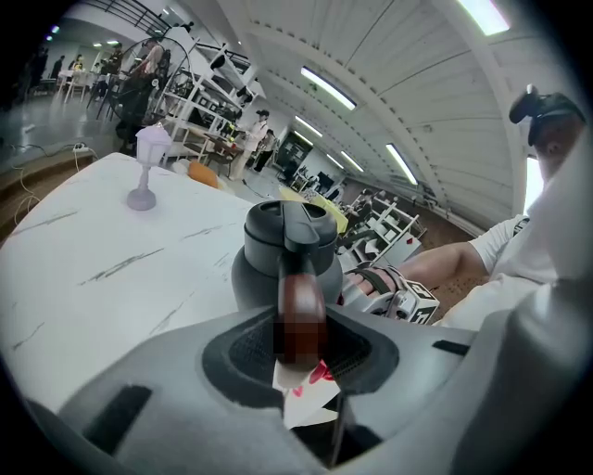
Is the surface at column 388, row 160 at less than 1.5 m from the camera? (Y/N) N.
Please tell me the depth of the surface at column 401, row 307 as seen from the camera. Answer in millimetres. Approx. 169 mm.
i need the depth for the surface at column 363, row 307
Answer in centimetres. Approx. 17.0 cm.
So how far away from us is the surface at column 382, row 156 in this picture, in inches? Approx. 140.2 in.
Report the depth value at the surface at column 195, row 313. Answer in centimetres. Approx. 17.8 cm.
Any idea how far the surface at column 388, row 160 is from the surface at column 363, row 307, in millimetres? Approx. 4908 mm.
